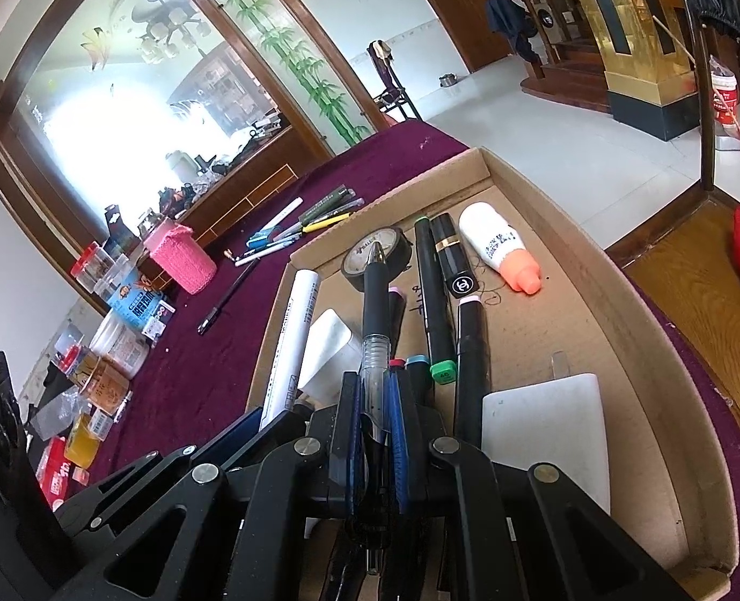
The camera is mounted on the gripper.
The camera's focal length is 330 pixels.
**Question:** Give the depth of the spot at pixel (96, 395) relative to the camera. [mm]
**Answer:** Around 403 millimeters

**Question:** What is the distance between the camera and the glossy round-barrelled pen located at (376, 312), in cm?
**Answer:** Around 14.0 centimeters

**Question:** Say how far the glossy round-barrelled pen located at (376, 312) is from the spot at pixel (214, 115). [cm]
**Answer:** Around 140.9 centimeters

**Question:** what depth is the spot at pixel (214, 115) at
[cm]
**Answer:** Around 111.3 centimeters

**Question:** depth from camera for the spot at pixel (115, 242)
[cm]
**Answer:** Around 115.3 centimeters

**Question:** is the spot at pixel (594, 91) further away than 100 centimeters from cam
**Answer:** Yes

